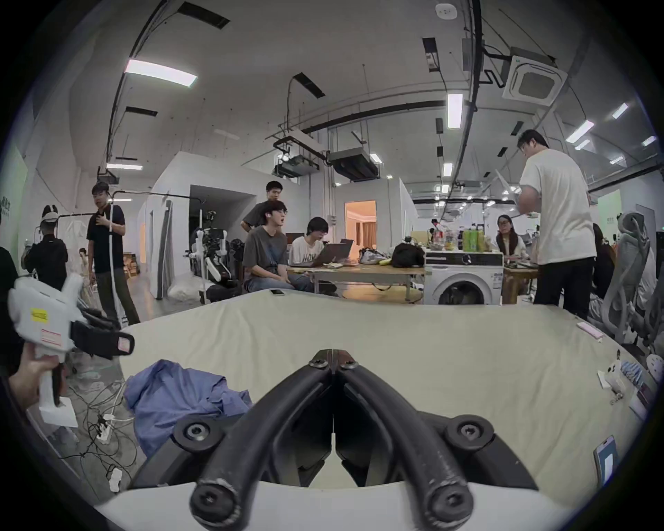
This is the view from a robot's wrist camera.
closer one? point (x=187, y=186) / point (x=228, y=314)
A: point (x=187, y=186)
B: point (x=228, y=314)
B: point (x=228, y=314)

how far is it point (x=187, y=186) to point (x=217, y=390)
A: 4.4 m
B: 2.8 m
A: 4.4 m

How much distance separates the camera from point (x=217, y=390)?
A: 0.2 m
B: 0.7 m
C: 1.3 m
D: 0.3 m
D: 0.3 m

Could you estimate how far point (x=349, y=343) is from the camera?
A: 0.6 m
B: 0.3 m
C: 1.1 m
A: 0.6 m

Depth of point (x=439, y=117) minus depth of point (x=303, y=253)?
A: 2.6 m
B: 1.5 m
A: 2.6 m

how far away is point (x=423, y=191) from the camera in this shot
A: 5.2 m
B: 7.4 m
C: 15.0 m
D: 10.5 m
B: 7.4 m

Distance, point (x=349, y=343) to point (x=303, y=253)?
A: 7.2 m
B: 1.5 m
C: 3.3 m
B: 1.5 m

